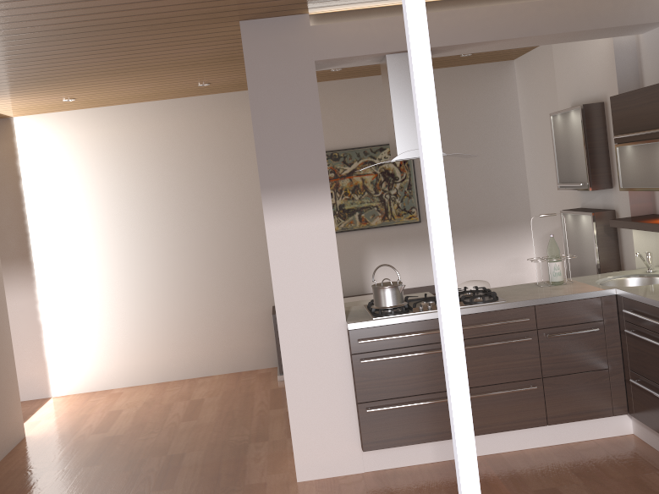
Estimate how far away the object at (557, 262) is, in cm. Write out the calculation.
Edge pixels: (551, 234), (557, 284)
Real size: about 32.2 cm
Size in the image = sqrt((557 - 551)^2 + (284 - 234)^2) = 50 px
Focal length: about 750 px
Depth = focal length * real size / size in the image = 750 * 32.2 / 50 = 483.0 cm
